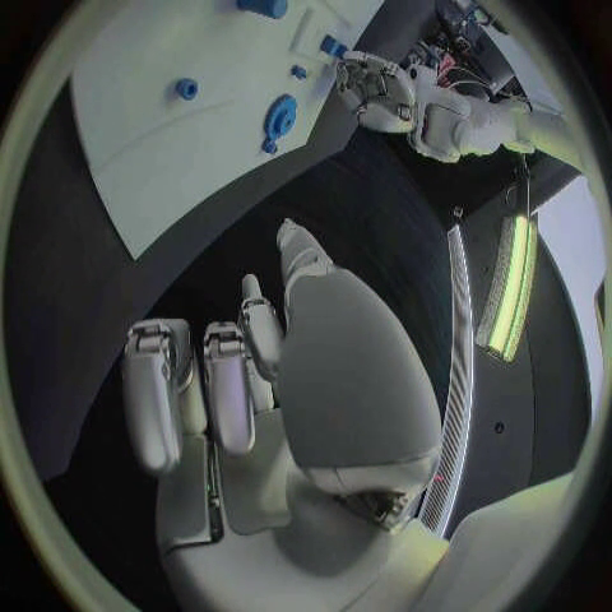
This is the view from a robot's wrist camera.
1. Camera-to-blue gear at 279,119 range, in centimetres?
approximately 18.8 cm
2. The spot at pixel 174,139 is it farther from camera than the spot at pixel 217,124? Answer yes or no.
no
3. Quick one: depth of the spot at pixel 241,126, in centimetres?
approximately 16.3 cm
